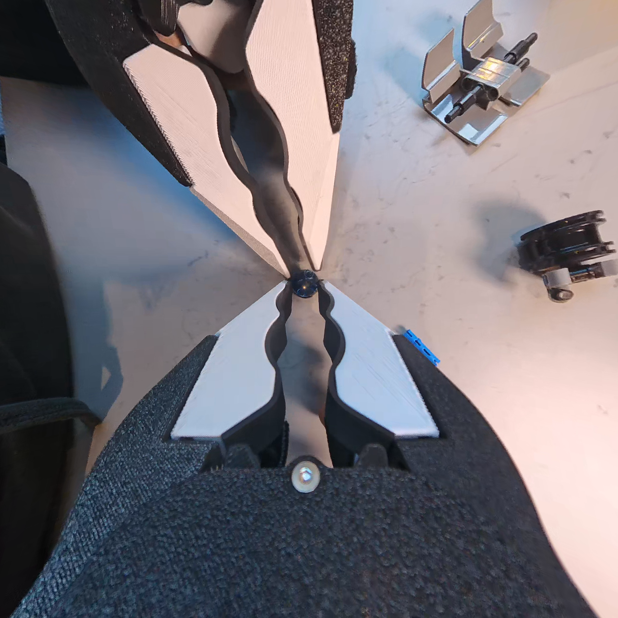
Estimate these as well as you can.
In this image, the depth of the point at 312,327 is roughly 15.6 centimetres.
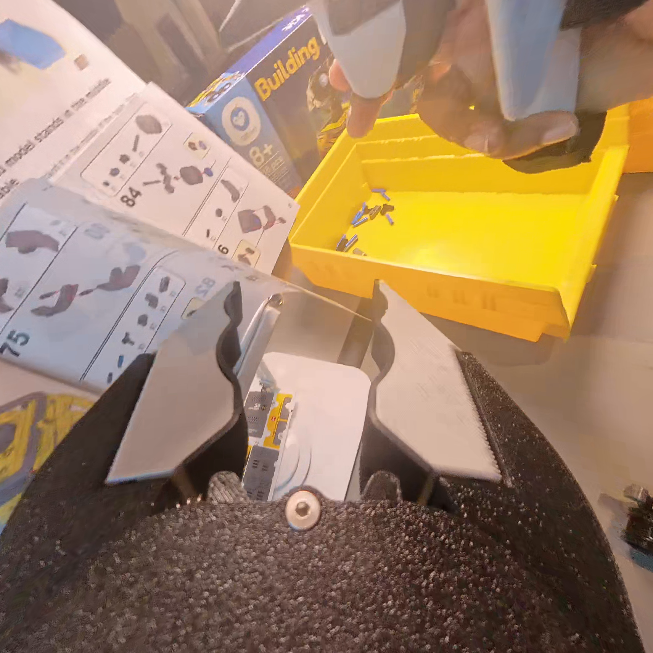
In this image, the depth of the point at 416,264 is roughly 37.8 centimetres.
